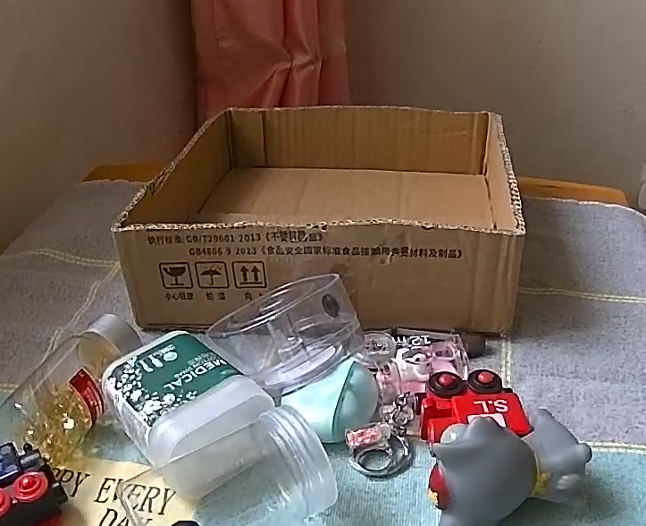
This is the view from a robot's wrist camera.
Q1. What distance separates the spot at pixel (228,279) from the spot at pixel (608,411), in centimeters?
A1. Roughly 24.2 cm

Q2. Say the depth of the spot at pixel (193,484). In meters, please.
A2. Roughly 0.304 m

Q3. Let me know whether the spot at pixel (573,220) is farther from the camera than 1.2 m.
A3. No

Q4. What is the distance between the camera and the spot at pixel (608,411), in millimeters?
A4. Roughly 352 mm

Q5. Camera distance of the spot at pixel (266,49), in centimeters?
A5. Roughly 97.4 cm

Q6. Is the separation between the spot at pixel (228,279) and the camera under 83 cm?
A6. Yes

